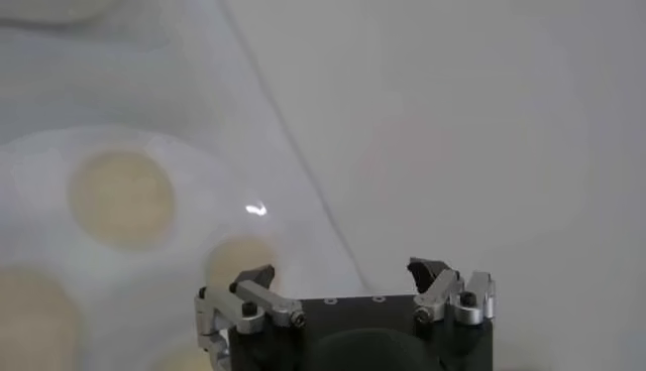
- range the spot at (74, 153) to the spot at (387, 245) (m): 0.411
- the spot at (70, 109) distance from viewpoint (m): 0.303
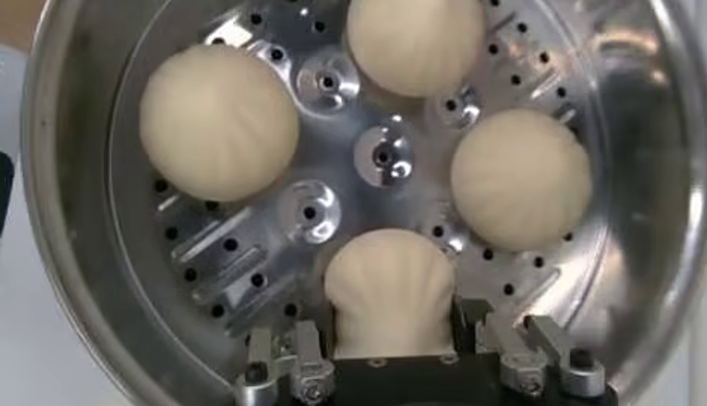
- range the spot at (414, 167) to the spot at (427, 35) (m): 0.073
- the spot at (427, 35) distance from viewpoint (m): 0.234
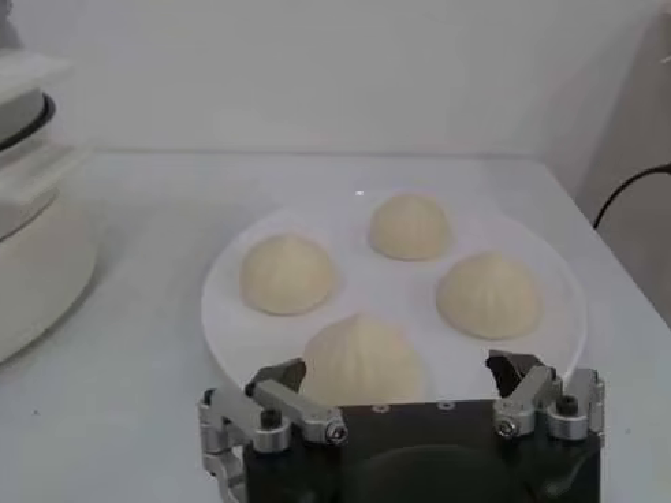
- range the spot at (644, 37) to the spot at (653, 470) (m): 0.536
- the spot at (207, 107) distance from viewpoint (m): 0.634
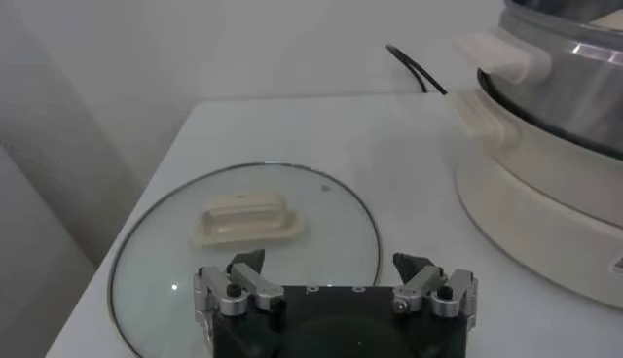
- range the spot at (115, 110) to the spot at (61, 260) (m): 0.303
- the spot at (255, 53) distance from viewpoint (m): 0.565
